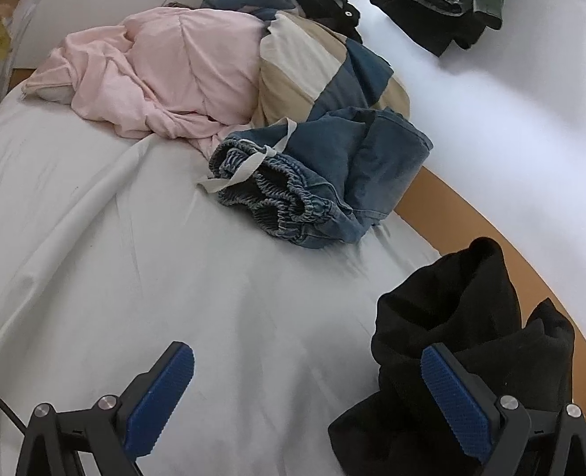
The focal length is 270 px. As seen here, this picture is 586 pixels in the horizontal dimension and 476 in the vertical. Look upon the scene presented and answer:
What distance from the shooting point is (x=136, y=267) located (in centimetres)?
17.5

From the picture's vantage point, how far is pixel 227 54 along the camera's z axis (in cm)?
40.8

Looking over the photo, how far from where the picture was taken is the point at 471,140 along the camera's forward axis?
2.700ft

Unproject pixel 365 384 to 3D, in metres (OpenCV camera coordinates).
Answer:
(0.060, 0.121, 0.197)

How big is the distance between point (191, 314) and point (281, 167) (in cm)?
20.7

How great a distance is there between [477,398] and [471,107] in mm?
1130

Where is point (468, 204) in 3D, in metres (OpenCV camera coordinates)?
(0.618, -0.132, 0.818)

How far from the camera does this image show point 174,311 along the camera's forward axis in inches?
6.48

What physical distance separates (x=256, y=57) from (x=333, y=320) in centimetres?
46.9

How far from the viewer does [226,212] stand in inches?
12.30

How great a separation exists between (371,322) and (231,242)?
174 mm

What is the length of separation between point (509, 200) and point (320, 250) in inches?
33.22

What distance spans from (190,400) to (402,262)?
491mm

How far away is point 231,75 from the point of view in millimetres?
427

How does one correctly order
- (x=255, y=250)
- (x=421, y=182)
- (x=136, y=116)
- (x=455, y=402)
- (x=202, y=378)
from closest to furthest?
(x=455, y=402), (x=202, y=378), (x=255, y=250), (x=136, y=116), (x=421, y=182)

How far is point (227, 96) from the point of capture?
0.444 m

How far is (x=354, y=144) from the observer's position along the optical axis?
53.1cm

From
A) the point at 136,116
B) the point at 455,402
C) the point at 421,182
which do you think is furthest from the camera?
the point at 421,182

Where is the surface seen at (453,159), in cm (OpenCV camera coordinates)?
(59.8, -31.1, 86.9)

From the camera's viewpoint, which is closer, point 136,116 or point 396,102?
point 136,116

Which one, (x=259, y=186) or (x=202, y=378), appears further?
(x=259, y=186)

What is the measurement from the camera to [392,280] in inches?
16.53

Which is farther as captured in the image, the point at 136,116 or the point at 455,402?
the point at 136,116
